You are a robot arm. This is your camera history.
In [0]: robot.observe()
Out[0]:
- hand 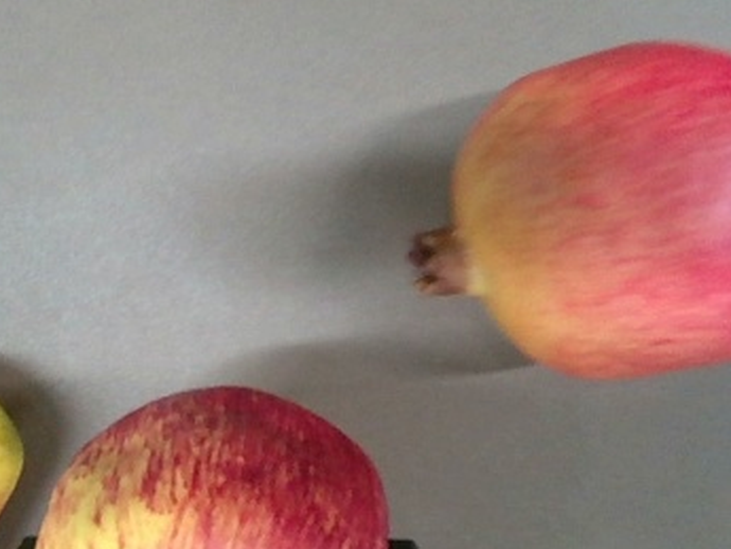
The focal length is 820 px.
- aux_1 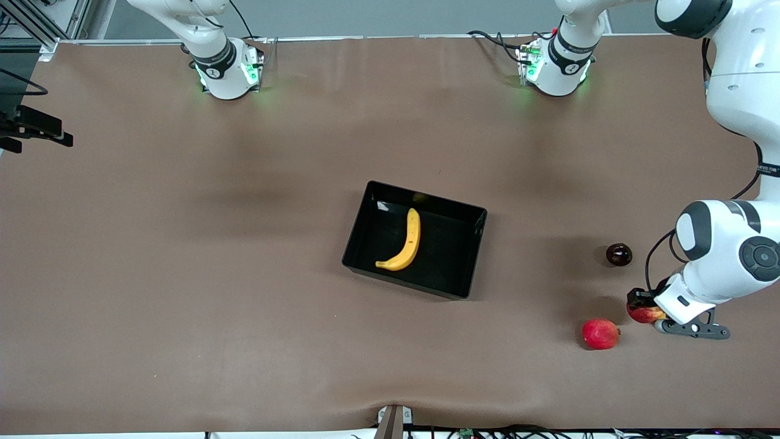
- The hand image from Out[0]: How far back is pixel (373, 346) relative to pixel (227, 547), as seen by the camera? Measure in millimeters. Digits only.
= 113
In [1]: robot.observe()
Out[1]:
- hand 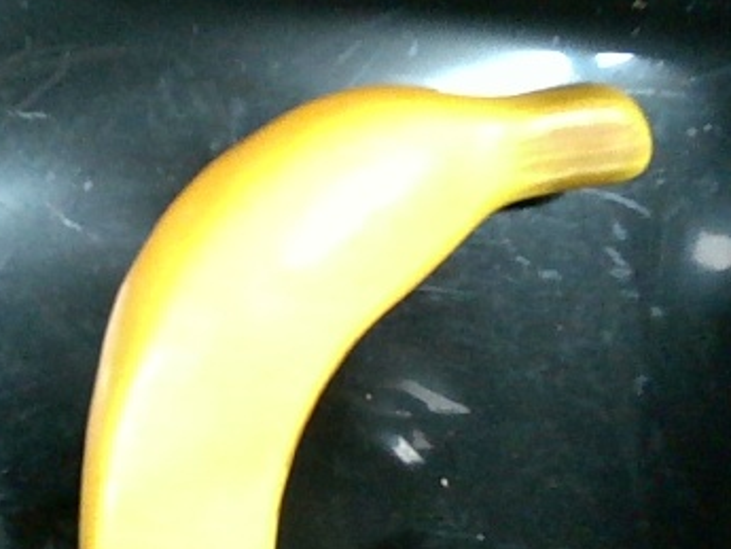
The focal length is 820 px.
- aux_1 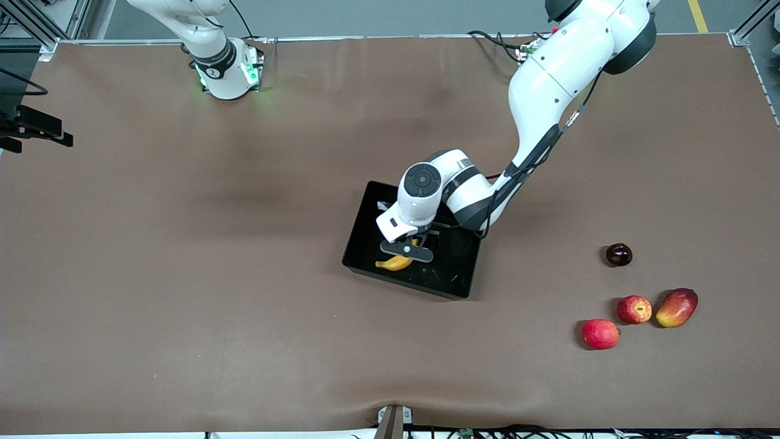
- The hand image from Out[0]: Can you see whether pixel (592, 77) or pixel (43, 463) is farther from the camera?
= pixel (43, 463)
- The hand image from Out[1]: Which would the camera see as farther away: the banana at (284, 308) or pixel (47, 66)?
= pixel (47, 66)
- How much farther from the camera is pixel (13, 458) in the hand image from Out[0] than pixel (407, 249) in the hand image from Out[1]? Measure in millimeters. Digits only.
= 66
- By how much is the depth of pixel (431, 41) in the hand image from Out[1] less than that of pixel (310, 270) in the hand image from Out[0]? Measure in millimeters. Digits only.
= 65
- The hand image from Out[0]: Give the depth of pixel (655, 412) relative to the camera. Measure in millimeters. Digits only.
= 235
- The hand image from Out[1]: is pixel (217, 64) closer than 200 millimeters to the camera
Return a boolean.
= True
